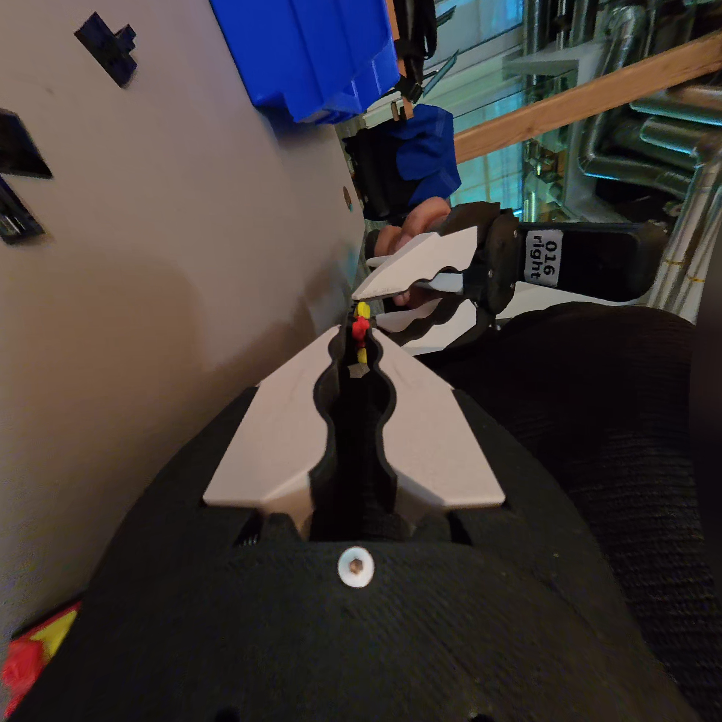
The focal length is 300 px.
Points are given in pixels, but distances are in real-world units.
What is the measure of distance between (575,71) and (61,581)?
4742 millimetres

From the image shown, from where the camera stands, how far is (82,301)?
3.66 inches

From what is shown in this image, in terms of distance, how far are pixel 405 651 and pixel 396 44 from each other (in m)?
1.611

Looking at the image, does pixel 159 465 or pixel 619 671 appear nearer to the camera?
pixel 619 671

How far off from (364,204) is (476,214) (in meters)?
2.316

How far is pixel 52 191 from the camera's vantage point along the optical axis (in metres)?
0.090

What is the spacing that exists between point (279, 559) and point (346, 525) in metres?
0.151

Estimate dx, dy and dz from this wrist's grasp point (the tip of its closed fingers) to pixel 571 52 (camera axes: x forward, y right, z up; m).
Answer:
(3.023, 2.202, 3.224)

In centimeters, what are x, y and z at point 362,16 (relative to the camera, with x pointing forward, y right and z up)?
(17.6, 0.1, 20.0)

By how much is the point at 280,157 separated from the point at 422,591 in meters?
0.293

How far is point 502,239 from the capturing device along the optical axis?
0.218m

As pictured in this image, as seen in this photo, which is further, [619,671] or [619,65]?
[619,65]

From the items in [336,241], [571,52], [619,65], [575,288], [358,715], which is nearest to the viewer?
[358,715]

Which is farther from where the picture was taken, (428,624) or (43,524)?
(43,524)

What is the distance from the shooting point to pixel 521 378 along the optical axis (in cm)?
27.2

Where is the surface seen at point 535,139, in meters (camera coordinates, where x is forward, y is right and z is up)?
(4.840, 2.785, 3.542)

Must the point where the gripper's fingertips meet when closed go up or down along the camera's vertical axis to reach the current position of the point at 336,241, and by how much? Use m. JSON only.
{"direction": "up", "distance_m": 0.123}

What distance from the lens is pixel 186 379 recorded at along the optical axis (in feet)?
0.403

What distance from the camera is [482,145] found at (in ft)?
7.443

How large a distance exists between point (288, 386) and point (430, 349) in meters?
0.126

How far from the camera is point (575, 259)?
0.204 m

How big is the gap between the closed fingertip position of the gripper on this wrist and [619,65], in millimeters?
4272

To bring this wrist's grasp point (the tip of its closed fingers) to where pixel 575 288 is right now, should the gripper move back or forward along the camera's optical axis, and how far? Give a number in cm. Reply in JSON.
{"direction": "forward", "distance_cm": 5.9}

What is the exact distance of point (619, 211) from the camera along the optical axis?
312.3 cm

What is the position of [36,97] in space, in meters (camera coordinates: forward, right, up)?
(0.091, -0.098, 0.079)

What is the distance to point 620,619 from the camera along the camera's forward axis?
0.157 feet

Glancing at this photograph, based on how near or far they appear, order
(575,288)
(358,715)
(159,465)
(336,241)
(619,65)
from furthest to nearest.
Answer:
1. (619,65)
2. (336,241)
3. (575,288)
4. (159,465)
5. (358,715)
